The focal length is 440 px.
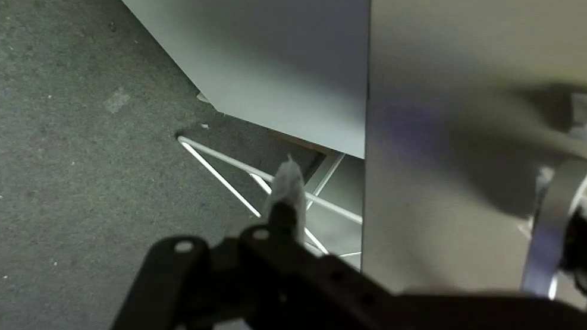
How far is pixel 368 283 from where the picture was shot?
0.292 feet

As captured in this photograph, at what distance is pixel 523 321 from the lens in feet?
0.280

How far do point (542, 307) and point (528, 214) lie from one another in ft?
0.366

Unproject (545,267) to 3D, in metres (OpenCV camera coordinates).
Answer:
(0.082, 0.034, 0.138)

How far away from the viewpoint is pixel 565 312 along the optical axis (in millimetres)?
87

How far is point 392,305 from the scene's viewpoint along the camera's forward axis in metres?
0.081

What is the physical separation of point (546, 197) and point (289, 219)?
89mm

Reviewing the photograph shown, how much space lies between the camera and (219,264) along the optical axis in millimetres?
113

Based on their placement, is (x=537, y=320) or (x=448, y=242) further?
(x=448, y=242)

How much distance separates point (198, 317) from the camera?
11.1 cm

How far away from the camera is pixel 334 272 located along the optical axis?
93 mm

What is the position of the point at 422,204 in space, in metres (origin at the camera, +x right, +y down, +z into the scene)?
(0.069, 0.021, 0.229)

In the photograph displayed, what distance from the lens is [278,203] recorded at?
0.137m

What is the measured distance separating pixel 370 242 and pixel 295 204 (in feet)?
0.499

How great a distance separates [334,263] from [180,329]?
3.3 cm
